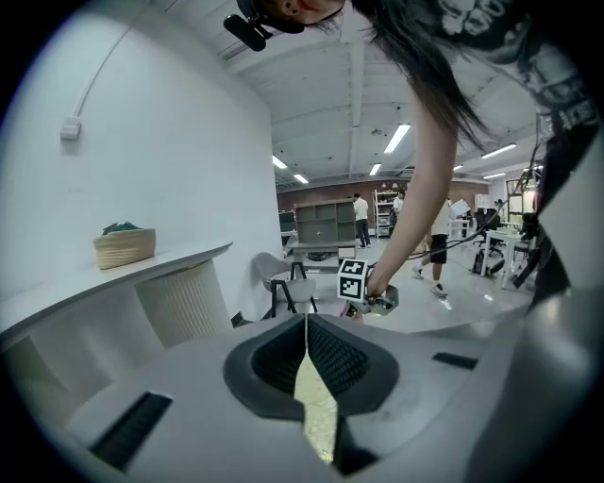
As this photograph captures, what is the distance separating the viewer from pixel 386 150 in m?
2.74

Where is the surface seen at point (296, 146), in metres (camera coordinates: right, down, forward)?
(-0.146, -2.453, 3.294)

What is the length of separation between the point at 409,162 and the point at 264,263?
5395 mm

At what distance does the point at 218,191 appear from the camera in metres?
0.98

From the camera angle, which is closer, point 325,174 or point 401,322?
point 401,322

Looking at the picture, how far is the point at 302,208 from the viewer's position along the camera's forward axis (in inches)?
88.70

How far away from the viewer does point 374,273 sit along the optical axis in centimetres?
31.6

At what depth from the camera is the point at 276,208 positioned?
1966mm

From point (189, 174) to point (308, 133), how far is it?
2.79m

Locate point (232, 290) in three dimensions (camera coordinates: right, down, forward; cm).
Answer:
(-57.6, 40.7, 107.1)

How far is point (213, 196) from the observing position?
94.3 cm

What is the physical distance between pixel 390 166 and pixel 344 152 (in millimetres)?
2272

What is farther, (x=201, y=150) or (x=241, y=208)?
(x=241, y=208)

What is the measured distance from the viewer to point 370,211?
508.6 centimetres

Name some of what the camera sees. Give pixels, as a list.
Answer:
- white counter [152, 273]
- woven basket [125, 248]

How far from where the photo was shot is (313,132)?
2.59 m

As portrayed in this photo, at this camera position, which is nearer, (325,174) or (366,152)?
(366,152)

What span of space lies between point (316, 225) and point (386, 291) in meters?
1.93
